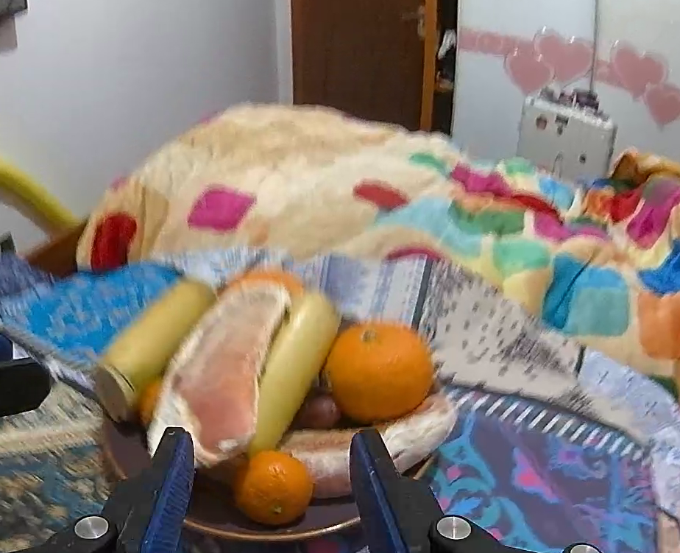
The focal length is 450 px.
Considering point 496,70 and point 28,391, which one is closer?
point 28,391

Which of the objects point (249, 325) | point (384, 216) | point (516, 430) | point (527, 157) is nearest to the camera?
point (249, 325)

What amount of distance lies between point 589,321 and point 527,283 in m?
0.09

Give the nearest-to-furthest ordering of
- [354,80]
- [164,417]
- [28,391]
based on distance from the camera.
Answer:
[28,391], [164,417], [354,80]

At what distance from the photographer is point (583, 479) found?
22.2 cm

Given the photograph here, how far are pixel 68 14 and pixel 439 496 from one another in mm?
1644

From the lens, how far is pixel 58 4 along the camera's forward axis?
108.0 centimetres

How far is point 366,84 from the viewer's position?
2531 millimetres

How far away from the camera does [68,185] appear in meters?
1.33

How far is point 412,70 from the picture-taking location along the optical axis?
239.2cm

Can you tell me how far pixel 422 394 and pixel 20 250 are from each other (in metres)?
1.42

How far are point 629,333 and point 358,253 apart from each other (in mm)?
336

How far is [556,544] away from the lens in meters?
0.18

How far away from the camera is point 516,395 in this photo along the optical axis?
278mm

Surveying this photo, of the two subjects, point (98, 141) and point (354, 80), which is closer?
point (98, 141)

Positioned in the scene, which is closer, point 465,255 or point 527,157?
point 465,255

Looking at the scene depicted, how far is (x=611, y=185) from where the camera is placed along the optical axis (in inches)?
38.10

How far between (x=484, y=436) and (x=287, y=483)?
13.6 centimetres

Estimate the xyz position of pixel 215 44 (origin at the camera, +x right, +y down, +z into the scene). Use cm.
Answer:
(-56.1, -116.5, 199.0)

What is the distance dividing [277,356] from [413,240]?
30.9 centimetres

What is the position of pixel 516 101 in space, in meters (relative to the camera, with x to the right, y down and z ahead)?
(0.787, -0.770, 1.792)

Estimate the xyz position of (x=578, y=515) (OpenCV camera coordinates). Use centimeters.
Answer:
(13.8, 12.3, 20.1)

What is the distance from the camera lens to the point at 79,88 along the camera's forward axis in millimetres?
1277
